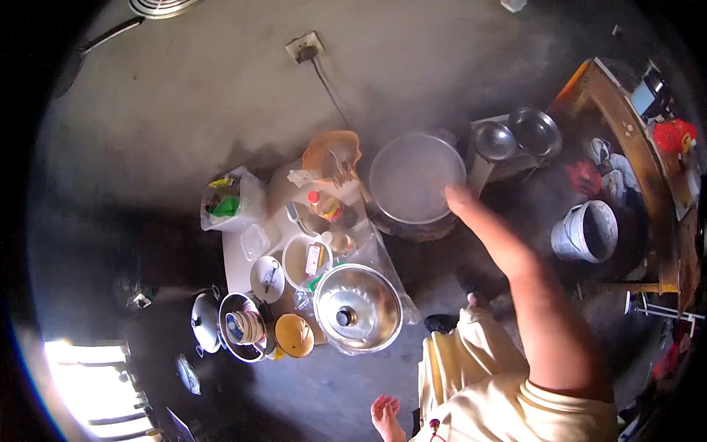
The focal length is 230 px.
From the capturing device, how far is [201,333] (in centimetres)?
94.3

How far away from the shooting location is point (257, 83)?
2.086ft

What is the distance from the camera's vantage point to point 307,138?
856 millimetres

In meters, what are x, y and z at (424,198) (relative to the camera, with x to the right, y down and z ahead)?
(0.190, -0.101, 0.796)

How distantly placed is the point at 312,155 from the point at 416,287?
909mm

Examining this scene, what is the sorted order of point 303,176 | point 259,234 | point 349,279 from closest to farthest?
point 349,279 → point 303,176 → point 259,234

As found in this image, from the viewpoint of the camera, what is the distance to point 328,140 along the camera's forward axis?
32.66 inches

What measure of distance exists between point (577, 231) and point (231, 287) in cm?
174.4

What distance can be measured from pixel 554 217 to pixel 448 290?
86.4 cm

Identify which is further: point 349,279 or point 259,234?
point 259,234

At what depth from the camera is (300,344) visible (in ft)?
2.591

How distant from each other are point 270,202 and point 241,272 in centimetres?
36.2

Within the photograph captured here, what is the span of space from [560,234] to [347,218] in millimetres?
1161

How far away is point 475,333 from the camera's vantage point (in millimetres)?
599

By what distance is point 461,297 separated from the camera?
1.095 metres

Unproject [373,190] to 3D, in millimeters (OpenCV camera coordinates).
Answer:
(7, -130, 825)

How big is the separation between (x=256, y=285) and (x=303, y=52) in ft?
2.982

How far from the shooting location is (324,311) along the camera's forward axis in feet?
2.244

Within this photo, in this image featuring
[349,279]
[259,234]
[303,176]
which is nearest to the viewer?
[349,279]

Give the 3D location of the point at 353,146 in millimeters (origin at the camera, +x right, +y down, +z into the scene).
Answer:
(-65, -292, 789)

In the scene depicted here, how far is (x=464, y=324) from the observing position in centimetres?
68.4
